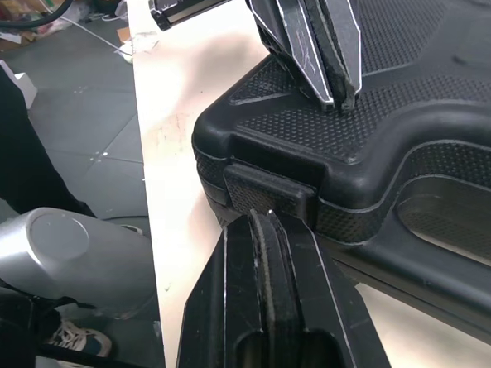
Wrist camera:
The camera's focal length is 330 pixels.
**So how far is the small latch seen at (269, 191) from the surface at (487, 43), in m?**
0.096 m

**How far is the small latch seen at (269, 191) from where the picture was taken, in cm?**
10.3 cm

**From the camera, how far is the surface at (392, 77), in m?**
0.107 m

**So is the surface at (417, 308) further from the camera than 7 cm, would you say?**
yes

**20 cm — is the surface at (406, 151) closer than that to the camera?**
yes

